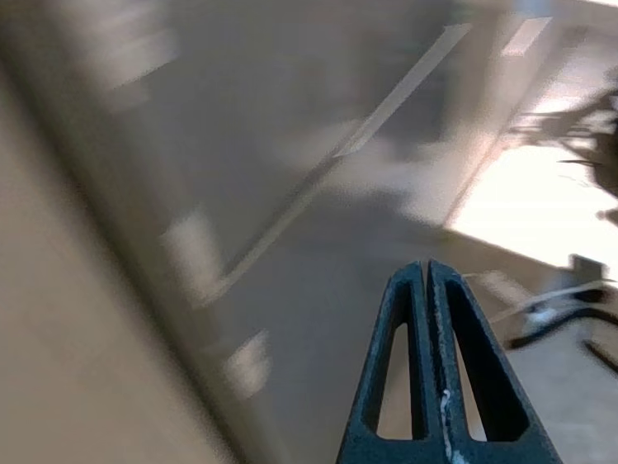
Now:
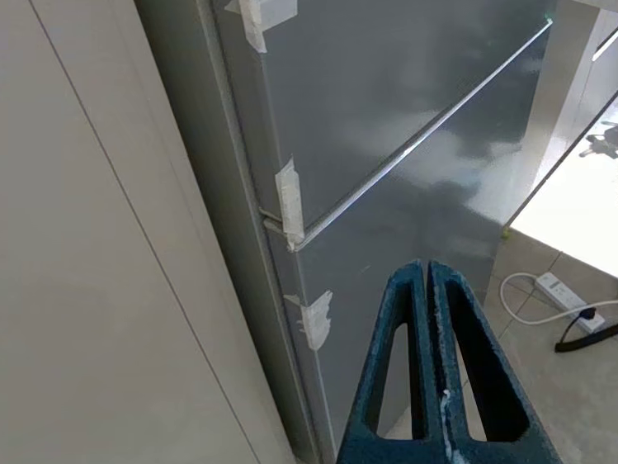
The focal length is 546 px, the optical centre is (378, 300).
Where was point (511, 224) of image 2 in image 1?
[449, 225]
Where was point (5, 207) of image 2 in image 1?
out of view
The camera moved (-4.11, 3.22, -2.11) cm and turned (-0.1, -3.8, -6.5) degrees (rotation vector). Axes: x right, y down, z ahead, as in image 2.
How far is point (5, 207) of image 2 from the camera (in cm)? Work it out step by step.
Same point in image 1: out of view, so can't triangulate
Estimated depth ≈ 33.2 cm
